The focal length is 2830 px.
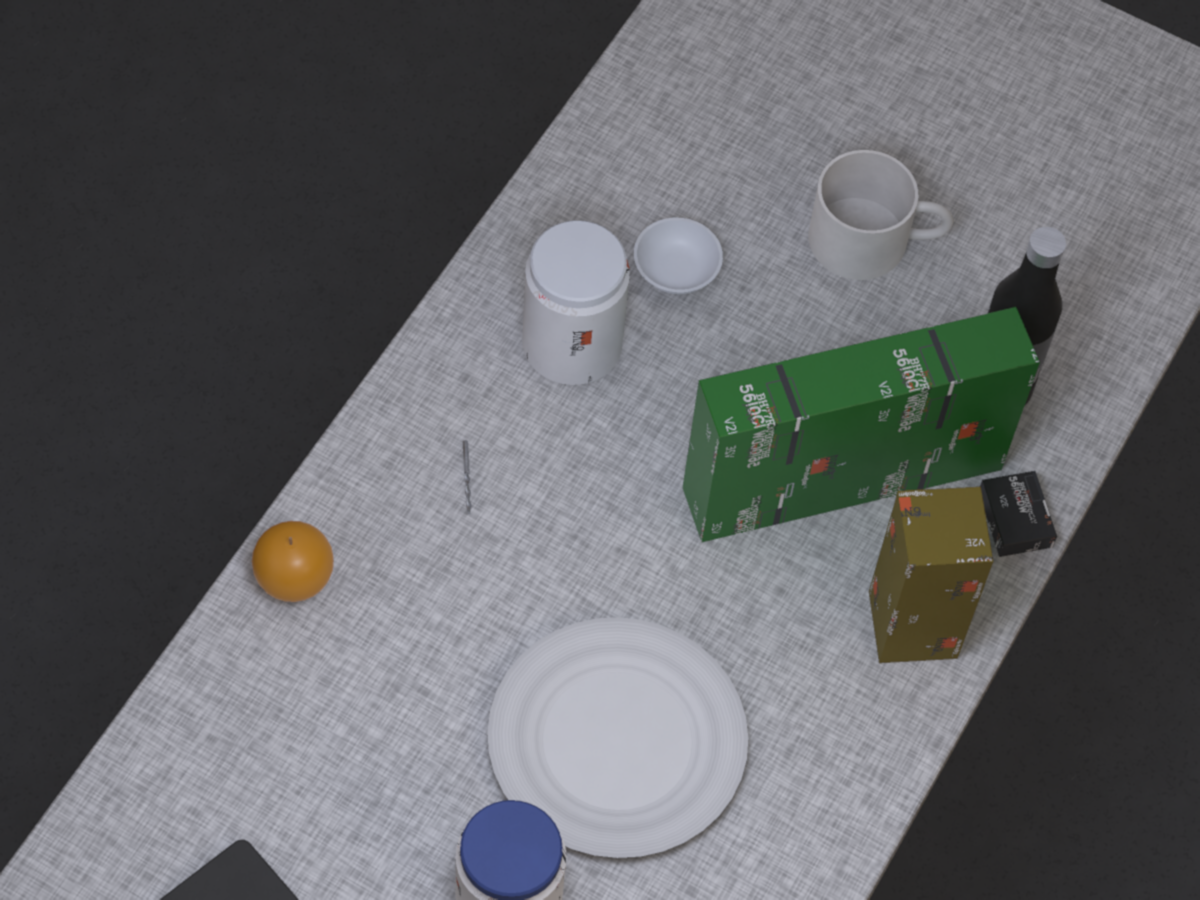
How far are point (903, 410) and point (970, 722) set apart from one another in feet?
2.859

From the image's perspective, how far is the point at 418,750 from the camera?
92.35 inches

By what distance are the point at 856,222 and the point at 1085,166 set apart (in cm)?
23.3

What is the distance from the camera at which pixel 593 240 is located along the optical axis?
243.4cm

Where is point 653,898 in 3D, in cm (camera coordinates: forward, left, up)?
(229.2, -4.3, -36.3)

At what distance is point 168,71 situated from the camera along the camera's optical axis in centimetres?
351.8

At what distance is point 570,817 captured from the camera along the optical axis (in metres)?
2.311

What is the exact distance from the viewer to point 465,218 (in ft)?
11.259

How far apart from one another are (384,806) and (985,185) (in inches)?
32.74

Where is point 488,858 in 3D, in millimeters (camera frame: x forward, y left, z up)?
(2191, 86, -316)

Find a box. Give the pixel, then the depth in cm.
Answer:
(930,574), 226.3 cm

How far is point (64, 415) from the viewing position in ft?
10.732

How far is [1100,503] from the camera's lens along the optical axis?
3279 millimetres

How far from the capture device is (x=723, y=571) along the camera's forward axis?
2.441 m

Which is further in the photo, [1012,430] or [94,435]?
[94,435]

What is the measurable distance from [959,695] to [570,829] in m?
0.355

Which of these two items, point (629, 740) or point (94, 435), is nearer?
point (629, 740)

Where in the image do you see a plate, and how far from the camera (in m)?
(619, 735), 2.357 m
